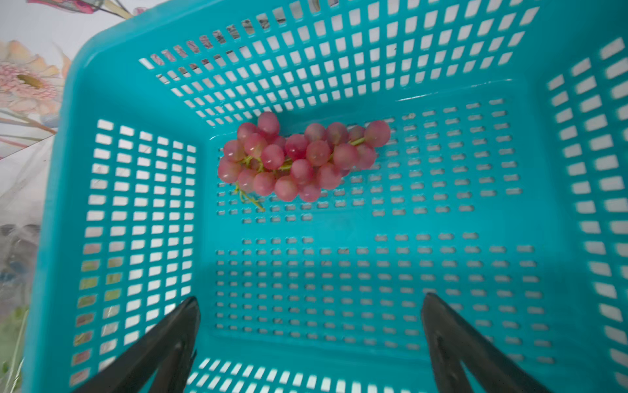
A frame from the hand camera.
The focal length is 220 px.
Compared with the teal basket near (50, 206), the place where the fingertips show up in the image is lower.
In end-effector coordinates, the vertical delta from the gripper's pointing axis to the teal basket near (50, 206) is 0.016m up.
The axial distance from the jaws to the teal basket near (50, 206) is 0.056m.
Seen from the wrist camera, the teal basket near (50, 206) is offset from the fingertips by 0.164m left.
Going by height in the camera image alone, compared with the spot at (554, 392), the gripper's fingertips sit higher.
